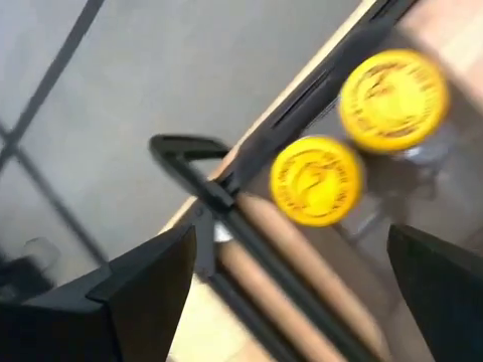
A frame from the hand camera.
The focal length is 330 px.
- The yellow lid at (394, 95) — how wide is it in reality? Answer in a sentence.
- From the image, the width of the yellow lid at (394, 95) is estimated at 2.0 inches.
